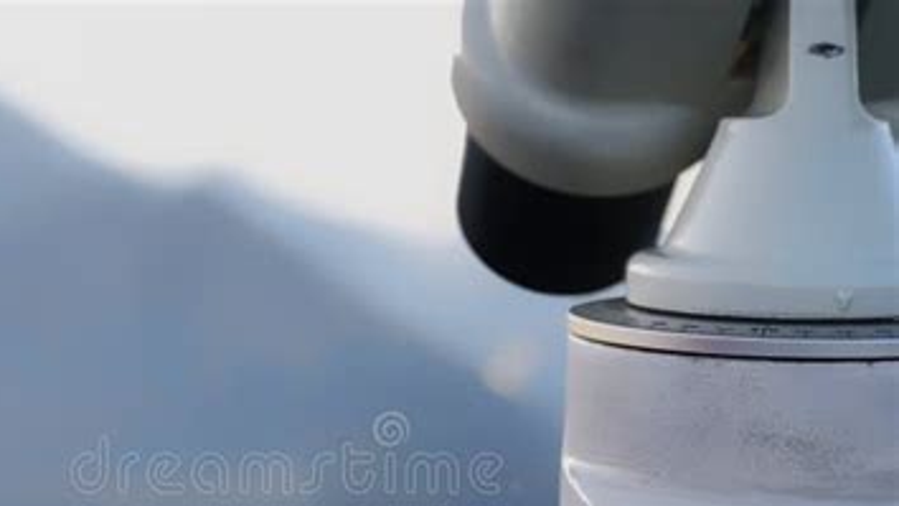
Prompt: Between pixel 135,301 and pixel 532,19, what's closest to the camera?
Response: pixel 532,19

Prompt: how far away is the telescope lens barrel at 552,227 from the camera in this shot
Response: about 1.28 metres

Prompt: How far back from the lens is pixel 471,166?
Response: about 1.30 metres

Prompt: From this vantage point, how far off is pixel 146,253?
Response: about 1.33 metres

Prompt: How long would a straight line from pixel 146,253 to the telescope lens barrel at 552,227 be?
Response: about 0.24 metres

